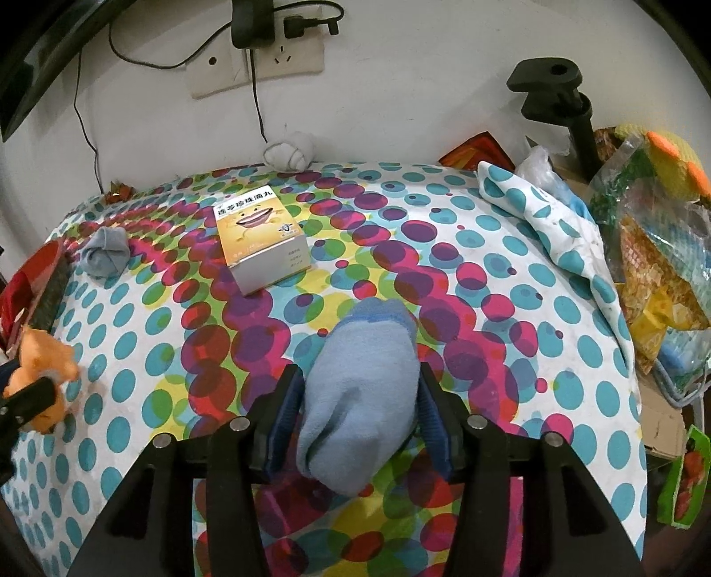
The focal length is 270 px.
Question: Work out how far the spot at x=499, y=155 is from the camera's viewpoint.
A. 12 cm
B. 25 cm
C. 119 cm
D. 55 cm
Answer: B

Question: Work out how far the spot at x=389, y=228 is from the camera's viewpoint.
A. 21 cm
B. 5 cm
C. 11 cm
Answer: A

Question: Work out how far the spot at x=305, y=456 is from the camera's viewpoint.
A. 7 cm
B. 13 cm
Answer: A

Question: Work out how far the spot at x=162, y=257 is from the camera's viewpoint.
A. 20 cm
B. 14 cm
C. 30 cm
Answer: A

